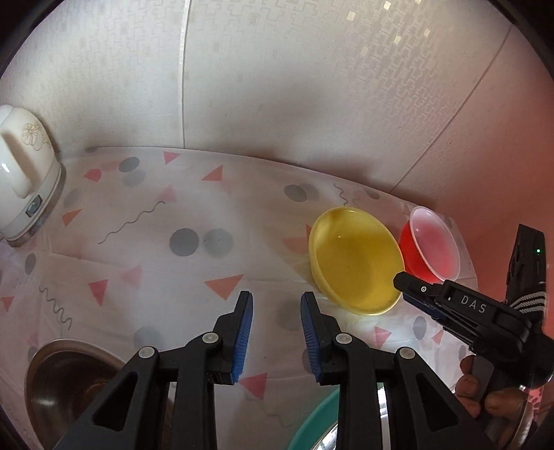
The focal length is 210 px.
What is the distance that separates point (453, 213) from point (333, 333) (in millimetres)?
627

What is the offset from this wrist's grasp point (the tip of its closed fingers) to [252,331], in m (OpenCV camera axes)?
(-0.020, 0.044, 0.047)

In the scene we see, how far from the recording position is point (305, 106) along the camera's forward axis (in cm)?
22.8

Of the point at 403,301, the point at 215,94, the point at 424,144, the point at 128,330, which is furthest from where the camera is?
the point at 424,144

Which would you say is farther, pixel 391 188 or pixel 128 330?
pixel 391 188

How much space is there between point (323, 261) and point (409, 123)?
25.2 centimetres

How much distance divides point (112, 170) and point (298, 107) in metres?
0.259

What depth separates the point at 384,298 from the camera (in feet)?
0.640

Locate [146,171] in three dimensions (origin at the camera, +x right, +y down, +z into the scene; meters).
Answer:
(-0.165, -0.091, 0.226)

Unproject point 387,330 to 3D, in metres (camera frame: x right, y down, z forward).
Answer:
(0.130, 0.102, 0.206)

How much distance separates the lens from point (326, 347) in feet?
0.239

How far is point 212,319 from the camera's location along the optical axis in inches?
6.79

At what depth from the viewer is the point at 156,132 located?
232mm

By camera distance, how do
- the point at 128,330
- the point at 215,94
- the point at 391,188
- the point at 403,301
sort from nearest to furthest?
the point at 128,330 → the point at 215,94 → the point at 403,301 → the point at 391,188

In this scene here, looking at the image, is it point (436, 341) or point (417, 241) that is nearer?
point (436, 341)

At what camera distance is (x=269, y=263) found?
0.212 meters

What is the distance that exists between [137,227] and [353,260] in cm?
24.5

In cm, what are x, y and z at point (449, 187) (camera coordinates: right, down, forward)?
(40.5, -12.8, 36.1)

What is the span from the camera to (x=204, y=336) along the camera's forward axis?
0.076m

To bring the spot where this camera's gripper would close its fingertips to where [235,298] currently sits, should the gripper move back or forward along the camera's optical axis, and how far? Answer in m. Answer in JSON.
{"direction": "forward", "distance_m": 0.057}

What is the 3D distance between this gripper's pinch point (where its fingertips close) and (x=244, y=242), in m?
0.098

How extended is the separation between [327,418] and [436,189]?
1.584 feet

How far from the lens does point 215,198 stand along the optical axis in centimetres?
23.2

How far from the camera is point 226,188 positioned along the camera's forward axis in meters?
0.243

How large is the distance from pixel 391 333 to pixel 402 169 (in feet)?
0.951

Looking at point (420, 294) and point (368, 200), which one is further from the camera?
point (368, 200)

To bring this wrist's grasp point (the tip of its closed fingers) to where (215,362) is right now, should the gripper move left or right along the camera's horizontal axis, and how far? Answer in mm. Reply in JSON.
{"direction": "left", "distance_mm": 22}
